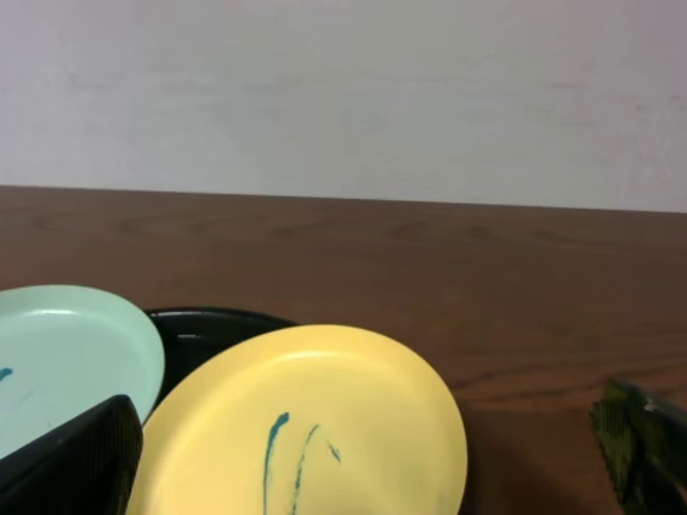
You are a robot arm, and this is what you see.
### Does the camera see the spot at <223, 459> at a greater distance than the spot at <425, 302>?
Nope.

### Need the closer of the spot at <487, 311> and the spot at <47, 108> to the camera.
The spot at <487, 311>.

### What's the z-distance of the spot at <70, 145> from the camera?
Roughly 24.6 inches.

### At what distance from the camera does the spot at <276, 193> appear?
Roughly 24.5 inches.

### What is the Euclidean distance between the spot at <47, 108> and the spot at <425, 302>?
Roughly 21.4 inches.

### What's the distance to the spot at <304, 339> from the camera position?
Roughly 12.7 inches.

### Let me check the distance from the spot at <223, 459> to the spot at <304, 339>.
Roughly 3.6 inches.

